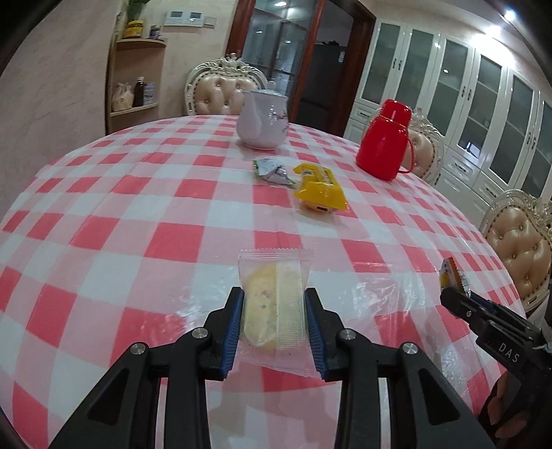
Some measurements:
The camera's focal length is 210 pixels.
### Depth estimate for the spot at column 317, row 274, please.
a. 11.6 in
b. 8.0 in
b.

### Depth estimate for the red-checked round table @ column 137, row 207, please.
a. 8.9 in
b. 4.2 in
a.

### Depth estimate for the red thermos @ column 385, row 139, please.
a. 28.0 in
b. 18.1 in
b.

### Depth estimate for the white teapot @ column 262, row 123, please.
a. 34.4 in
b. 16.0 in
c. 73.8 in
b.

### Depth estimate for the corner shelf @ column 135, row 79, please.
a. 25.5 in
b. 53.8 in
a.

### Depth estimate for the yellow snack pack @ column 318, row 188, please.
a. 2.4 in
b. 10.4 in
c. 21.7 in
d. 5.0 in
b.

